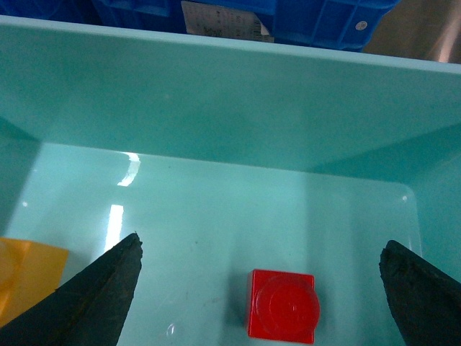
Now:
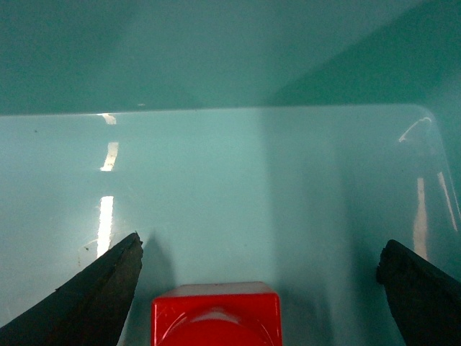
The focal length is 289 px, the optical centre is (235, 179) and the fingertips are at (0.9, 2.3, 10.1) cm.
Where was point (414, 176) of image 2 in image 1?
[397, 225]
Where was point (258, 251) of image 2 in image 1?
[297, 260]
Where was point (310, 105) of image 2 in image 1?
[335, 175]
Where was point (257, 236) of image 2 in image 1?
[297, 250]
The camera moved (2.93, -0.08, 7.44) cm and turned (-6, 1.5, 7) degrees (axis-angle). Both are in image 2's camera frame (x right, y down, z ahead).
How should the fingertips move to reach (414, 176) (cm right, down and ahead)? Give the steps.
Same point in image 1: (397, 225)
Lens distortion: small
With the camera's turn undone = (397, 225) rotated by (6, -1.5, -7) degrees = (389, 175)
Disparity in x = 389 - 414 = -25 px
Pixels from centre = 389 - 235 = 154 px
Depth = (focal length * move right - pixels from centre * move ahead) / disparity = (289 * 2.93 - 154 * 7.44) / (-25) = (846.77 - 1145.76) / (-25) = -298.99 / (-25) = 12.0 cm
Right of the camera = (x - centre x) * depth / focal length = (414 - 235) * 12.0 / 289 = 7.4 cm
Down from the camera = (y - centre y) * depth / focal length = (176 - 179) * 12.0 / 289 = -0.1 cm
From the fingertips = (right, down, depth) - fingertips = (7.4, -0.1, 12.0) - (0.9, 2.3, 10.1) = (6.5, -2.4, 1.9) cm
Between the fingers? no
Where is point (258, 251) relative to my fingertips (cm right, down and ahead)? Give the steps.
Same point in image 1: (297, 260)
Lens distortion: small
With the camera's turn undone = (297, 260) rotated by (6, -1.5, -7) degrees = (295, 220)
Disparity in x = 295 - 258 = 37 px
Pixels from centre = 295 - 235 = 60 px
Depth = (focal length * move right - pixels from centre * move ahead) / disparity = (289 * 2.93 - 60 * 7.44) / 37 = (846.77 - 446.4) / 37 = 400.37 / 37 = 10.8 cm
Right of the camera = (x - centre x) * depth / focal length = (258 - 235) * 10.8 / 289 = 0.9 cm
Down from the camera = (y - centre y) * depth / focal length = (251 - 179) * 10.8 / 289 = 2.7 cm
From the fingertips = (right, down, depth) - fingertips = (0.9, 2.7, 10.8) - (0.9, 2.3, 10.1) = (0.0, 0.4, 0.7) cm
Between the fingers? yes
